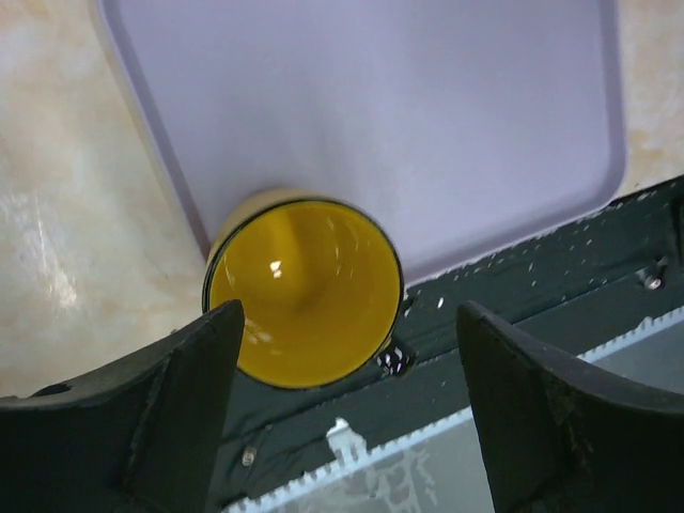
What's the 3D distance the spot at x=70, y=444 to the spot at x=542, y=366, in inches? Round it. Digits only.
3
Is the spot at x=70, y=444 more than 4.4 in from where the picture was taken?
no
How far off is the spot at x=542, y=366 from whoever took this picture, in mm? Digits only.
86
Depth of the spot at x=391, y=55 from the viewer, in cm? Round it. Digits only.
25
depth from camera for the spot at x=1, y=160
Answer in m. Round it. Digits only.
0.21
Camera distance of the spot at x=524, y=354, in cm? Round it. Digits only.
9
